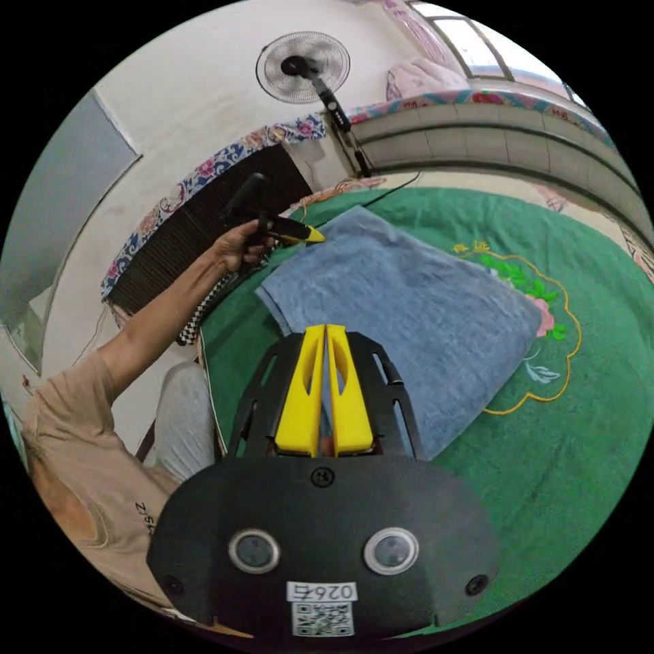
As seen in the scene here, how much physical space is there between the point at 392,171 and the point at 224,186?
1.259m

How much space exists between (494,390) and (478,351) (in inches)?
2.30

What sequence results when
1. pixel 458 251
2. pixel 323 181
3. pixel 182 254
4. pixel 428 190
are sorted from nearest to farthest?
pixel 458 251
pixel 428 190
pixel 182 254
pixel 323 181

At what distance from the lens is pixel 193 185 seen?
80.8 centimetres

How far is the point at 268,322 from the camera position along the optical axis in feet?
1.642

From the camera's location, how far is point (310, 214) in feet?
2.839

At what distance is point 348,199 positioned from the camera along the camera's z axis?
29.60 inches

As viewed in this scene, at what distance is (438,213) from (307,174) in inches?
52.54

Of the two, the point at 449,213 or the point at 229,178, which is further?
the point at 229,178

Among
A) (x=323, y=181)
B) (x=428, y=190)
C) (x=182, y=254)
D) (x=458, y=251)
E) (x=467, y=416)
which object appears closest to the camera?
(x=467, y=416)

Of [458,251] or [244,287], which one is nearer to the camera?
[458,251]

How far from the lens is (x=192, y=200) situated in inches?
33.67

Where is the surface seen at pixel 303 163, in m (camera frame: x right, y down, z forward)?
(-0.205, -1.332, 1.172)

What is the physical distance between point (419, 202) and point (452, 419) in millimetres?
605

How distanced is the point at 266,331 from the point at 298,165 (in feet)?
4.798

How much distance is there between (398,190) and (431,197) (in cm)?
18.1

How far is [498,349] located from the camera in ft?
0.664

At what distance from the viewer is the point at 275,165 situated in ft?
3.370

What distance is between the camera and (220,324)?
0.644 meters

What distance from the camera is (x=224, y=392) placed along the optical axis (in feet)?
1.415

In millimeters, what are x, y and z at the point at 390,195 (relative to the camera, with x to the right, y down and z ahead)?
(230, -513, 594)

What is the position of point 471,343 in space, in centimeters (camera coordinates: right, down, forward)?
(20.3, 1.8, 22.7)

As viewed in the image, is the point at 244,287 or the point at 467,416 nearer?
the point at 467,416
